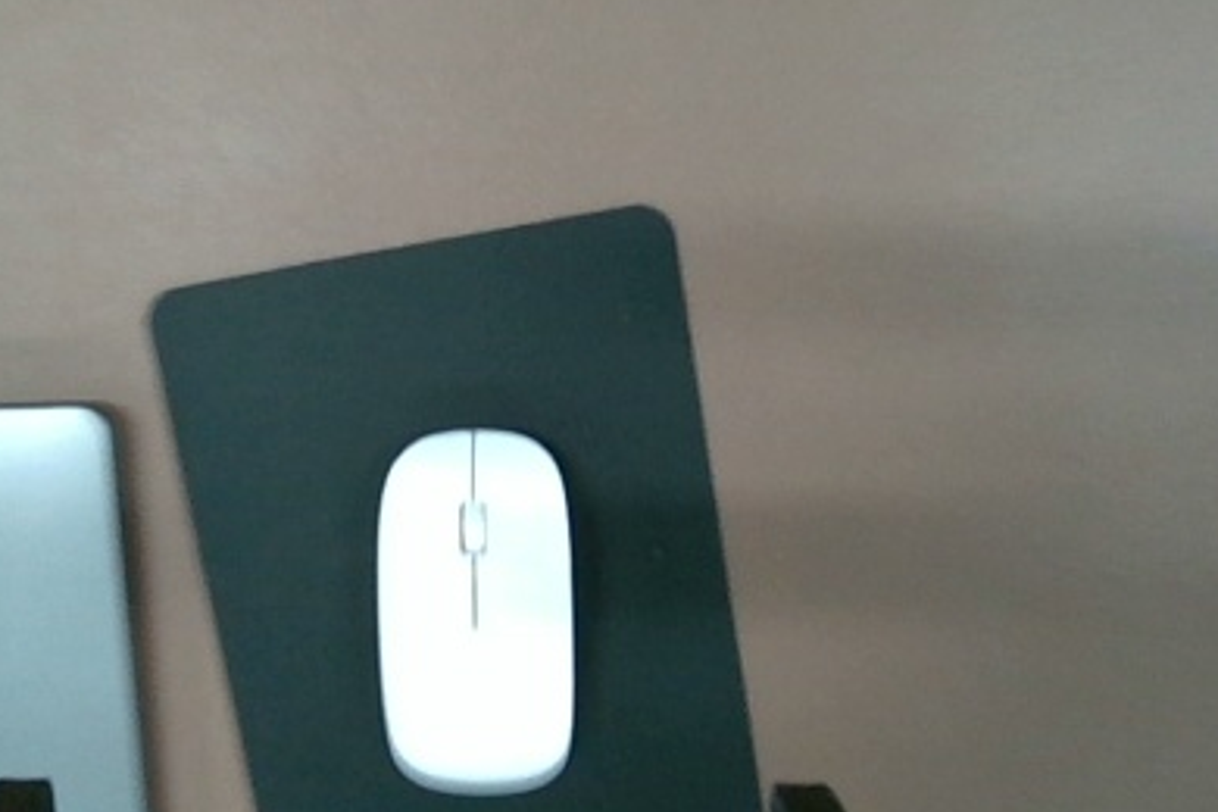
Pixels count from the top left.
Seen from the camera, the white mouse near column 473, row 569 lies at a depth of 13.9 in.
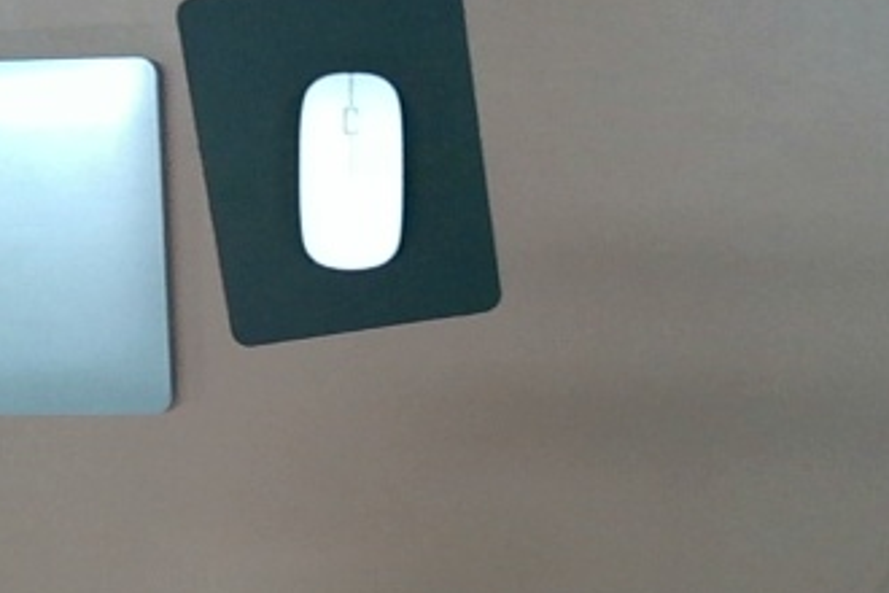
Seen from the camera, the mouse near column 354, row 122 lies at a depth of 23.2 in.
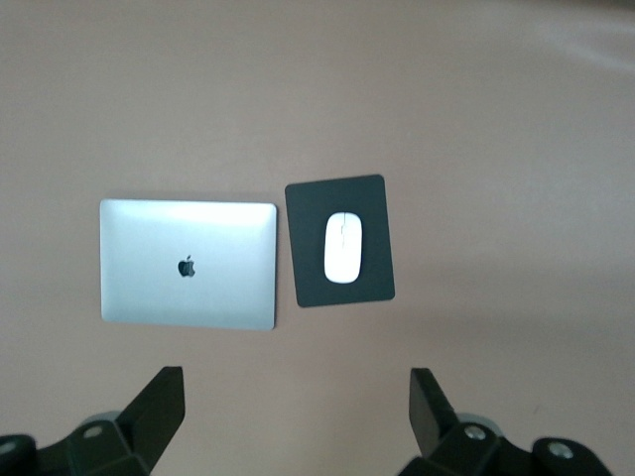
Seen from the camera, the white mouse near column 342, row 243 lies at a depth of 24.2 in.
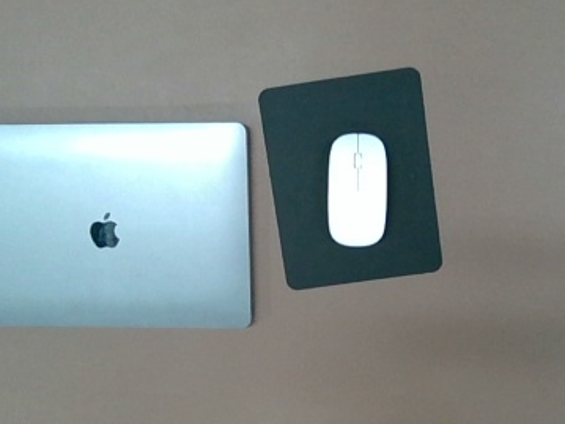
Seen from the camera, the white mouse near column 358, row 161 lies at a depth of 23.7 in.
